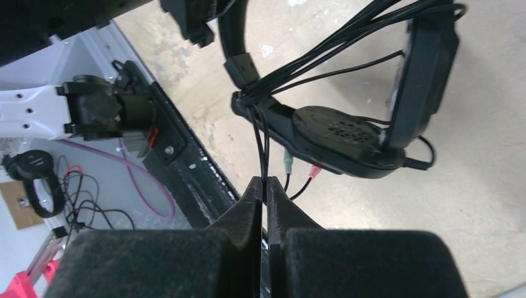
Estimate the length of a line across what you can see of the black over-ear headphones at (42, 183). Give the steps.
Real size: about 15.9 cm
Edges: (22, 154), (62, 210)
Size in the image = sqrt((62 - 22)^2 + (210 - 154)^2) = 69 px
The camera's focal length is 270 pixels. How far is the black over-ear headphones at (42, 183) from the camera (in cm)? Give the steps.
Depth = focal length * real size / size in the image = 270 * 15.9 / 69 = 62.2 cm
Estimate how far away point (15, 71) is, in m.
0.575
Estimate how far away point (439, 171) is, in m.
0.290
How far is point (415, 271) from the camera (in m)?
0.031
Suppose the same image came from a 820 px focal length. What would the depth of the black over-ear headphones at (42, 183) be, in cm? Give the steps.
Depth = focal length * real size / size in the image = 820 * 15.9 / 69 = 189.0 cm
